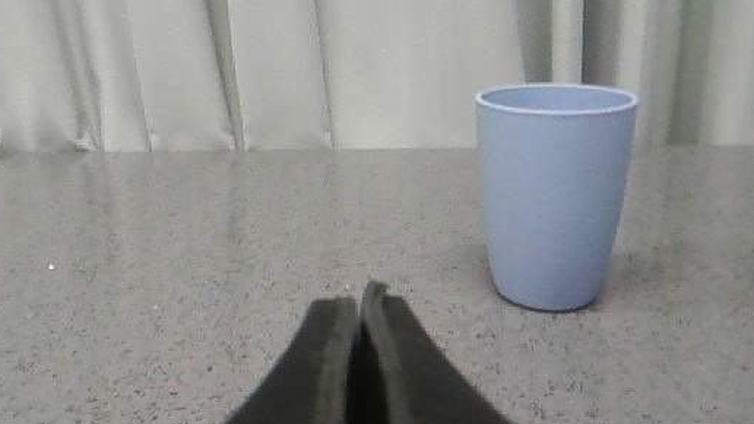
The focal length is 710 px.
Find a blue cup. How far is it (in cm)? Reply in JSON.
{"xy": [554, 141], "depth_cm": 33.0}
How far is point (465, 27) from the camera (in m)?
0.66
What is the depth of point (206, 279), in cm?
41.8
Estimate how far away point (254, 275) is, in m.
0.42
